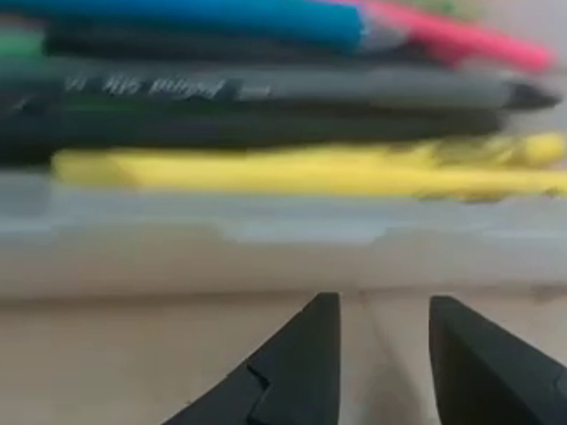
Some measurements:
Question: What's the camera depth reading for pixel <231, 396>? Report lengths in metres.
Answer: 0.067 m

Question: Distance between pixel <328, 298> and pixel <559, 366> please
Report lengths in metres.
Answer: 0.042 m

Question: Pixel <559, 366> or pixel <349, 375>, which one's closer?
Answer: pixel <559, 366>

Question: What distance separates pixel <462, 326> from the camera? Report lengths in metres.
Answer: 0.087 m

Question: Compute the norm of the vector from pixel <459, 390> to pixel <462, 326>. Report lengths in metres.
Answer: 0.010 m

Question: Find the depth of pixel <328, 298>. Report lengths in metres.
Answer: 0.103 m

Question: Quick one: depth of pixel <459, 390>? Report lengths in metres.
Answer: 0.084 m

